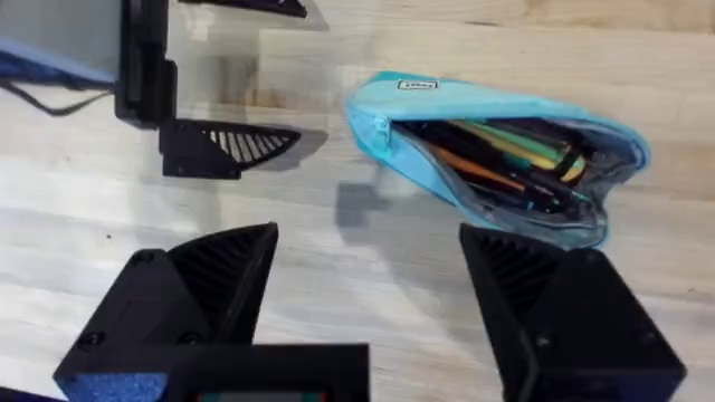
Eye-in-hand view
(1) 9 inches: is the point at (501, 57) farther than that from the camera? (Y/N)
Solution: Y.
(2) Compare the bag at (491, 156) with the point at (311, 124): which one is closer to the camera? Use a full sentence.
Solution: Between the bag at (491, 156) and the point at (311, 124), the one that comes first in depth is the bag at (491, 156).
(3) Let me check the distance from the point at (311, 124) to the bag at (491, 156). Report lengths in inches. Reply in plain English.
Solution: Straight-line distance, the point at (311, 124) to the bag at (491, 156): 6.8 inches.
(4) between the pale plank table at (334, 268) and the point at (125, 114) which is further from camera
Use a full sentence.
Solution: As for the pale plank table at (334, 268) and the point at (125, 114), the farther away is the pale plank table at (334, 268).
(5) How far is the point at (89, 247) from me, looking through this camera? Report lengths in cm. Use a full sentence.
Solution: The range from the camera to the point at (89, 247) is 45.5 centimeters.
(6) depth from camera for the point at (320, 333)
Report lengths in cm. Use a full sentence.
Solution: From where the picture was taken, the point at (320, 333) is about 41.8 centimeters away.
